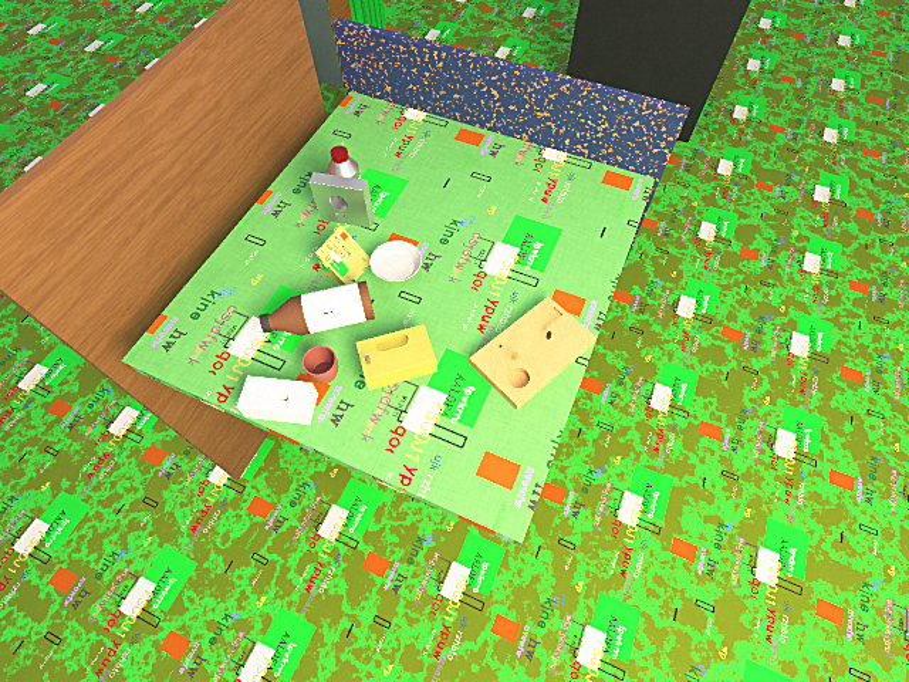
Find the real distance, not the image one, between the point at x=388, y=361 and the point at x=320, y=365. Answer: 0.119 m.
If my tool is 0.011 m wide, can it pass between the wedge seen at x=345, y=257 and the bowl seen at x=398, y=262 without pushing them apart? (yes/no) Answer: Yes.
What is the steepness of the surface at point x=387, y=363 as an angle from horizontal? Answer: 0°.
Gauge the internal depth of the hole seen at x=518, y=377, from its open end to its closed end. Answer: 0.014 m.
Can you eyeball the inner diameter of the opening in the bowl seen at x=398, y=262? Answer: 0.087 m.
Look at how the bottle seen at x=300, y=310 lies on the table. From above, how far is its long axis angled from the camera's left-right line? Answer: 15°.
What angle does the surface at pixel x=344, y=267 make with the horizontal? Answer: 46°.
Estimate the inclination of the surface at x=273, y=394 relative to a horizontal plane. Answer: 0°.
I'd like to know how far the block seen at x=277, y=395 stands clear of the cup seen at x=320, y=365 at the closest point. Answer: 0.011 m.
